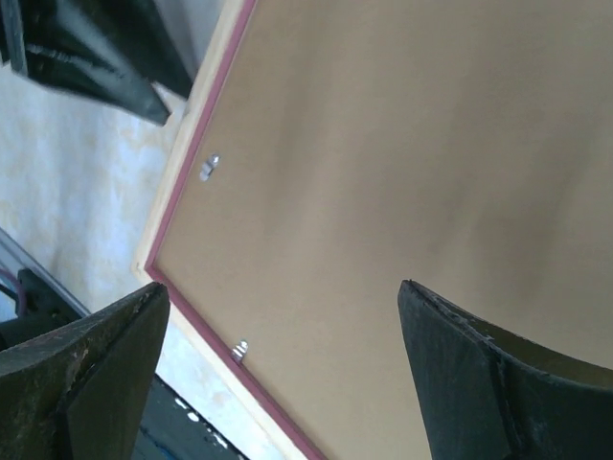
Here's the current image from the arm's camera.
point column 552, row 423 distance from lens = 2.5 inches
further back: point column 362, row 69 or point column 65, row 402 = point column 362, row 69
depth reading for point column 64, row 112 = 15.1 inches
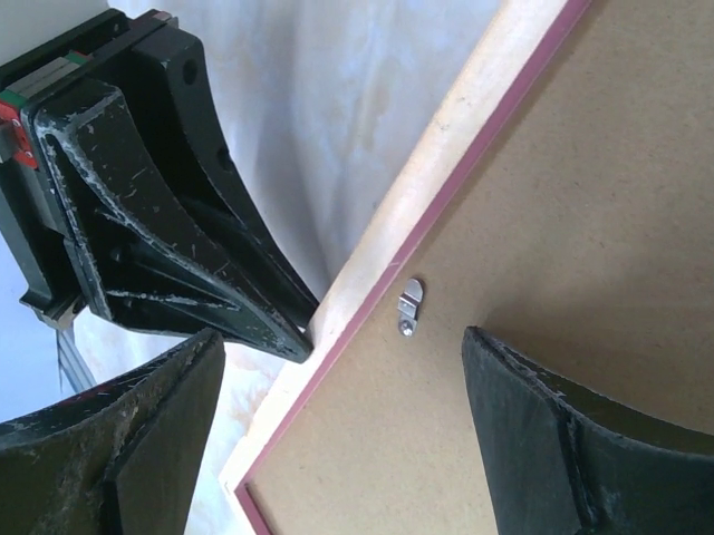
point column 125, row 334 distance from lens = 16.8 inches
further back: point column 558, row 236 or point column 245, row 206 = point column 245, row 206
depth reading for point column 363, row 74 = 6.9 inches
